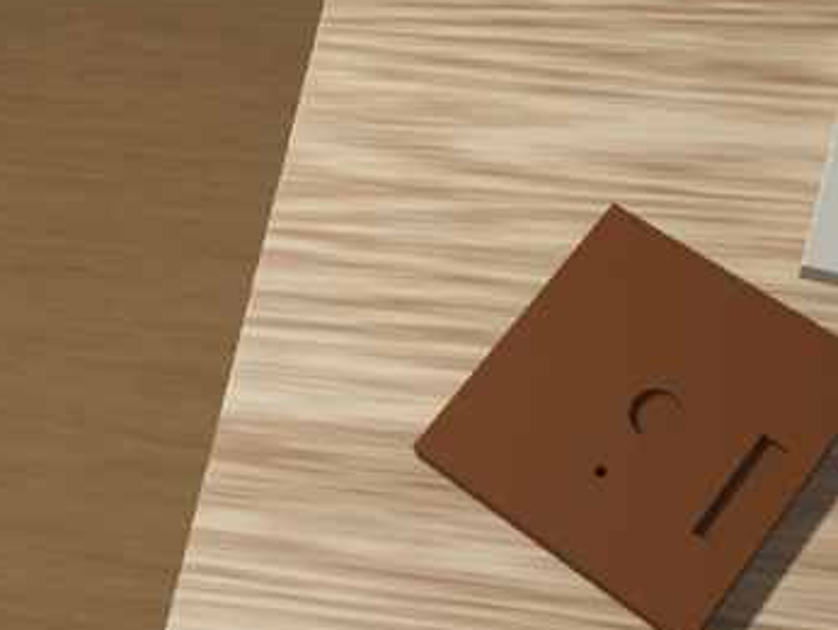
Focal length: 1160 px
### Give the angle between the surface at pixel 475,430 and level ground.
Roughly 0°

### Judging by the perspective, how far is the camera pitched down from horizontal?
Roughly 62°

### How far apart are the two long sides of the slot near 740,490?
Roughly 0.4 inches

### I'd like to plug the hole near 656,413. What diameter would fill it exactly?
Roughly 0.7 inches

